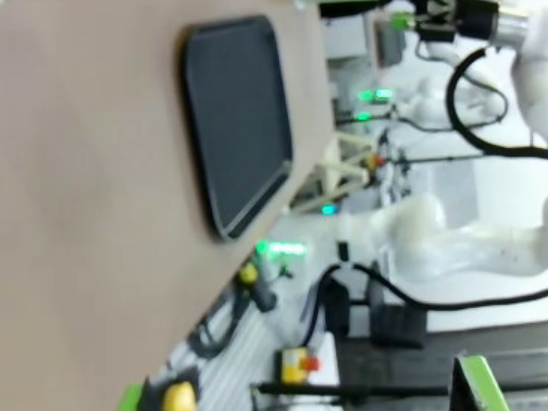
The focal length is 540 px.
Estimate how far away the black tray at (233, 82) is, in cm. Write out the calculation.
Real size ~ 25.9 cm
Opposite edges: (224, 23), (254, 216)
Size in pixels = sqrt((254 - 224)**2 + (216 - 23)**2) = 195 px
Depth = focal length * real size / size in pixels = 540 * 25.9 / 195 = 71.7 cm
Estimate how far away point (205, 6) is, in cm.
64.6
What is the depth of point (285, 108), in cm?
86.8
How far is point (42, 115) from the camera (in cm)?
38.1
